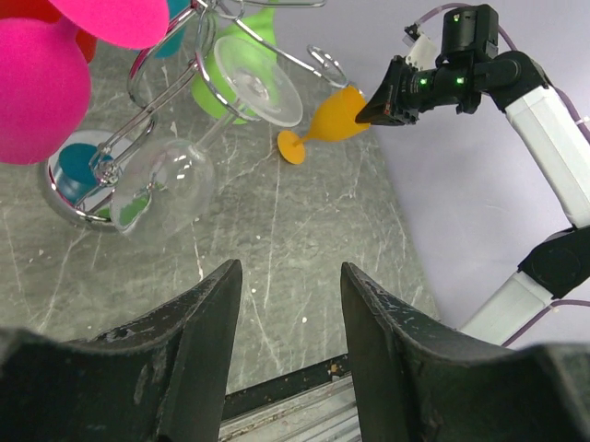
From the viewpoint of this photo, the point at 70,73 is 0.232 meters away.
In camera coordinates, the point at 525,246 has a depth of 0.770 meters.
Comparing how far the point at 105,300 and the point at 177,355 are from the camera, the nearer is the point at 177,355.
